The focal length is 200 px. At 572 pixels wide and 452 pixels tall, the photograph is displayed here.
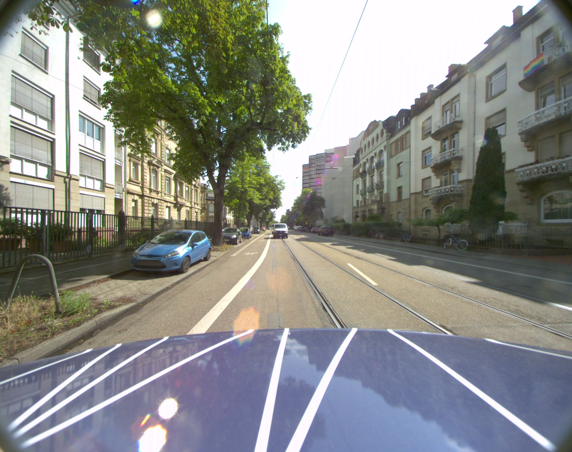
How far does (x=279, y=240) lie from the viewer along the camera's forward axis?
74.4 feet

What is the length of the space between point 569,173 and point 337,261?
1587 cm

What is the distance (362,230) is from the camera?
90.8 feet

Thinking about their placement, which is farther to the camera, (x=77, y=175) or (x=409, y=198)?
(x=409, y=198)

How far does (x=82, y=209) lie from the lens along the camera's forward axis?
14.6 metres

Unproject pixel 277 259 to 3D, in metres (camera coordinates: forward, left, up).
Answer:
(9.89, 0.47, -1.56)

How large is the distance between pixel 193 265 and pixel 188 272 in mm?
327

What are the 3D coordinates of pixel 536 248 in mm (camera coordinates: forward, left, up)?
(11843, -14725, -1167)

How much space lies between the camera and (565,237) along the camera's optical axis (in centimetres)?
1216

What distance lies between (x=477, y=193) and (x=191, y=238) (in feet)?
53.6

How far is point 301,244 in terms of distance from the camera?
17905 mm

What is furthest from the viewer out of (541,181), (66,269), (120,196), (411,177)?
(411,177)

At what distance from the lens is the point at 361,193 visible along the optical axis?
4066 centimetres

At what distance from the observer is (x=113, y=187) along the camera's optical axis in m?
17.2

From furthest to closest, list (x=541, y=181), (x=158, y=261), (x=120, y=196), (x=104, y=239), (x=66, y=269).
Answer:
(x=120, y=196), (x=541, y=181), (x=104, y=239), (x=66, y=269), (x=158, y=261)

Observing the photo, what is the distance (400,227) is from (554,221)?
44.5 ft

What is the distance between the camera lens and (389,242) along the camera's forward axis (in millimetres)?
19443

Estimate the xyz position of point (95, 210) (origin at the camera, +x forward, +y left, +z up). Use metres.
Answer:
(15.60, 14.91, 1.39)

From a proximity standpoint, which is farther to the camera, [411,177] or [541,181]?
[411,177]

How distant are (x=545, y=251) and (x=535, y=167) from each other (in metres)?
5.98

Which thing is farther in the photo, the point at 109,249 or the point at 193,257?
the point at 109,249

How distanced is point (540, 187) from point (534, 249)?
5177 mm

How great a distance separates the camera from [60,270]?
6.97 meters
